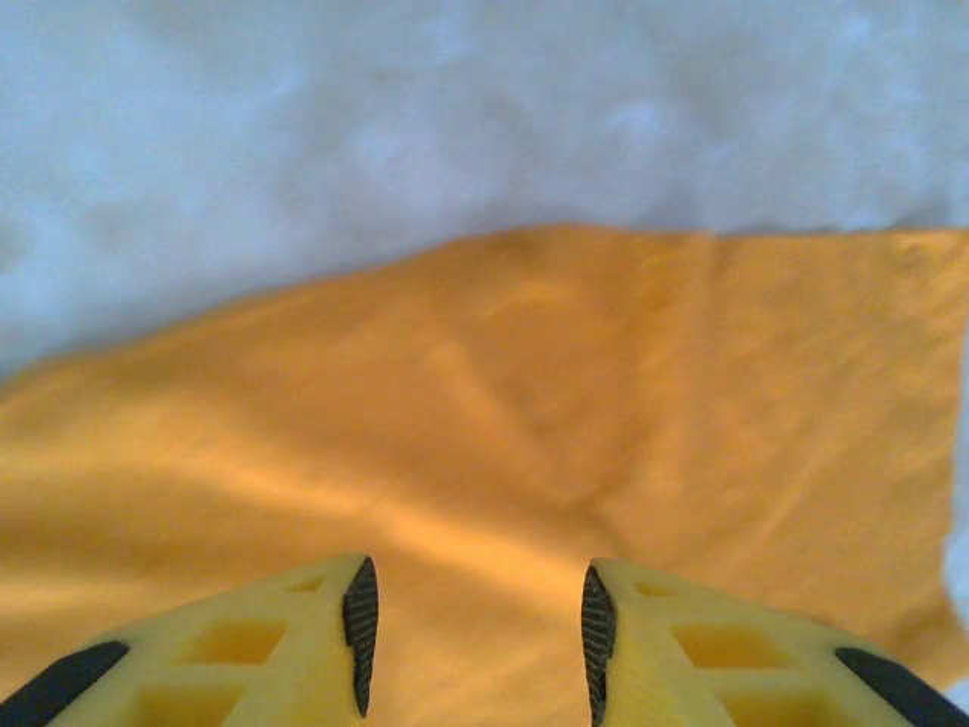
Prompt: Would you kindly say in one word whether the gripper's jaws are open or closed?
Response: Open

Prompt: Is the gap between the fingertips and the orange cloth at (530, 379) smaller than 150 millimeters? Answer yes or no.
Response: yes

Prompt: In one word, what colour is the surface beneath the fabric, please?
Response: Grey

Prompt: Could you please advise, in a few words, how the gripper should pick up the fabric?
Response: Pinch a raised fold gently.

